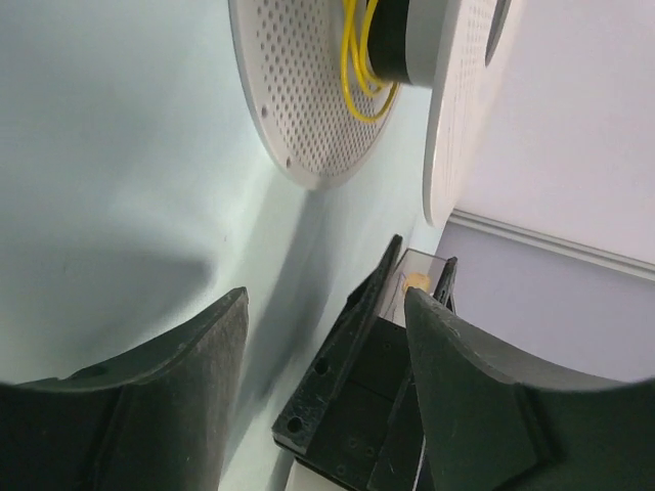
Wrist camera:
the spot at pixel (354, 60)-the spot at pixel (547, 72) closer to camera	spot at pixel (354, 60)
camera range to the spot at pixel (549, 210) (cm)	73
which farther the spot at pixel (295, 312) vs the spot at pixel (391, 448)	spot at pixel (295, 312)
